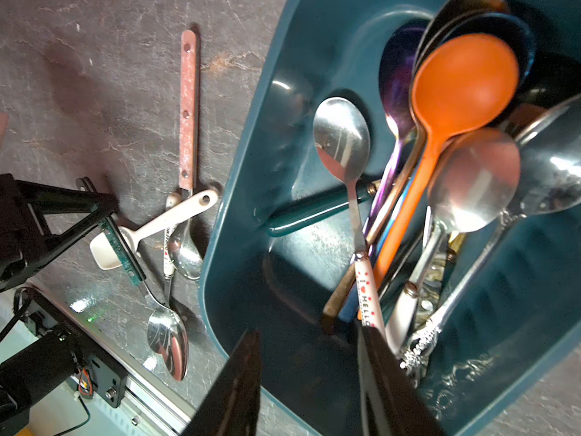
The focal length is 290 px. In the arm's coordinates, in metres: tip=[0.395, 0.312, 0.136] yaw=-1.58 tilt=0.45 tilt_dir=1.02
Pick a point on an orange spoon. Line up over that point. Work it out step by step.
Orange spoon: pixel (466, 77)
Where the gripper would land: (369, 232)
Offset right in the image ≈ 0.042 m
Offset up in the image ≈ 0.081 m
Image right, in the arm's axes = (cos(yaw), sin(yaw)) = (cos(-1.58), sin(-1.58)) = (-0.009, -1.000)
Image up, in the arm's axes = (-sin(yaw), cos(yaw)) = (1.000, -0.009)
Move = offset right × image right + offset up × image up = 0.042 × (-0.009, -1.000) + 0.081 × (1.000, -0.009) = (0.081, -0.043) m
Goal = tip + move = (0.395, 0.312) + (0.081, -0.043) = (0.476, 0.269) m
Distance to move = √(0.081² + (-0.043)²) = 0.092 m
Already lined up (within 0.02 m)? 0.092 ≥ 0.02, so no
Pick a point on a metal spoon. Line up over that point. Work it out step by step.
Metal spoon: pixel (579, 149)
Where the gripper would land: (369, 232)
Offset right in the image ≈ 0.086 m
Offset up in the image ≈ 0.055 m
Image right, in the arm's axes = (cos(yaw), sin(yaw)) = (cos(-1.58), sin(-1.58)) = (-0.009, -1.000)
Image up, in the arm's axes = (-sin(yaw), cos(yaw)) = (1.000, -0.009)
Move = offset right × image right + offset up × image up = 0.086 × (-0.009, -1.000) + 0.055 × (1.000, -0.009) = (0.054, -0.086) m
Goal = tip + move = (0.395, 0.312) + (0.054, -0.086) = (0.449, 0.226) m
Distance to move = √(0.054² + (-0.086)²) = 0.102 m
Already lined up (within 0.02 m)? 0.102 ≥ 0.02, so no
